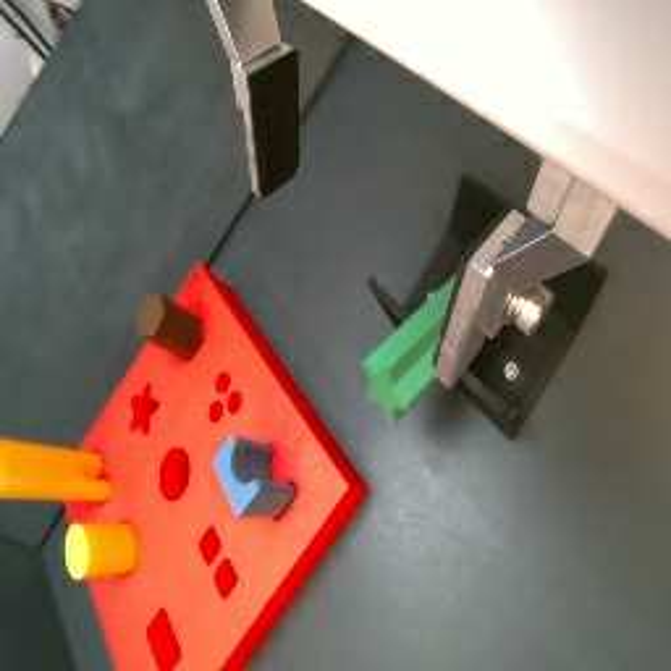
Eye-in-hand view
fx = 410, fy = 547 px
Question: Assess if the spot at pixel column 661, row 444 is at a larger distance from the camera than the spot at pixel column 339, row 197.
Answer: No

Question: Assess if the spot at pixel column 546, row 480 is at a larger distance from the camera than the spot at pixel column 247, row 326.
Answer: No

Question: Assess if the spot at pixel column 635, row 268 is at a larger distance from the camera than the spot at pixel column 407, row 347.
Answer: Yes

Question: Measure how far the spot at pixel column 407, row 347 and the spot at pixel column 444, row 407 are from each other. Roughly is fine.
Answer: 0.11m

Question: Estimate, in the real 3D scene, the distance from the spot at pixel column 635, row 268 to the spot at pixel column 661, row 444. Roughly is fine.
Answer: 0.10m

Question: So how far is the spot at pixel column 339, row 197 from the spot at pixel column 247, row 326? Roughly is fine.
Answer: 0.14m

Question: What's the camera depth reading for the spot at pixel column 444, row 407? Roughly is fine.
Answer: 0.33m

